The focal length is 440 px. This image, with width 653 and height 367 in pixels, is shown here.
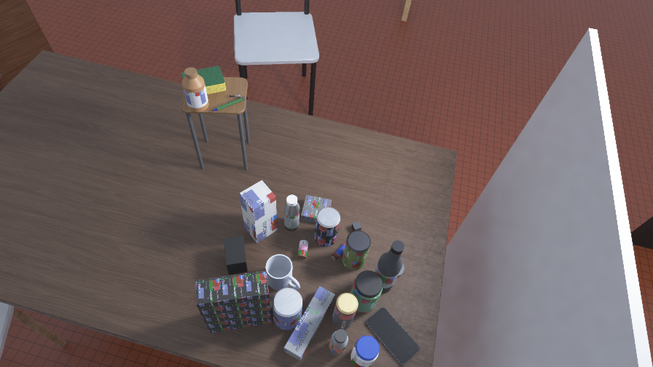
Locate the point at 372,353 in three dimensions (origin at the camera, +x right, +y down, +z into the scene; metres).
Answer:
(0.109, 0.399, 1.033)

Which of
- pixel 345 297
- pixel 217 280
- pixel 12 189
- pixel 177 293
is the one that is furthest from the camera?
pixel 12 189

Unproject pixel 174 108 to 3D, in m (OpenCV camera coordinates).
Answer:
(-0.537, -0.264, 1.556)

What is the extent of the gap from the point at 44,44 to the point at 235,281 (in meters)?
1.992

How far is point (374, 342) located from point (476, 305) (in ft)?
1.696

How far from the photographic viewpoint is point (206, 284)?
983 mm

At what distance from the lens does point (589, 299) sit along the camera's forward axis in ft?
2.582

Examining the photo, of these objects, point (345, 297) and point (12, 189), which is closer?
point (345, 297)

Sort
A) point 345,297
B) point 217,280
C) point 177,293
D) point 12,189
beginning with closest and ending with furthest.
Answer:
point 217,280, point 345,297, point 177,293, point 12,189

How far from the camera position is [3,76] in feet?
7.116

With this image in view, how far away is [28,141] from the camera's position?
1.428 m

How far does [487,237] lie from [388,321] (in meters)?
0.525

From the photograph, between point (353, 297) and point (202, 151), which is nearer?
point (353, 297)

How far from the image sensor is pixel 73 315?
1125mm

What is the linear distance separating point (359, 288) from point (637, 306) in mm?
579

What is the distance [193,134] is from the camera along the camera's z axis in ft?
4.182

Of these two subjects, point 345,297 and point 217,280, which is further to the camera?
point 345,297

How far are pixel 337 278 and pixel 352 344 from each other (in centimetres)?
18.2

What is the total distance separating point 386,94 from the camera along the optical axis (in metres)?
2.848

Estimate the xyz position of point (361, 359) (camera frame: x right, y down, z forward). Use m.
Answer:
(0.082, 0.416, 1.041)

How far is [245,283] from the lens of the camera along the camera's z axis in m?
0.991

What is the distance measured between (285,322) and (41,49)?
6.753ft

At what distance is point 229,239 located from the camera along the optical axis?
1.207 metres
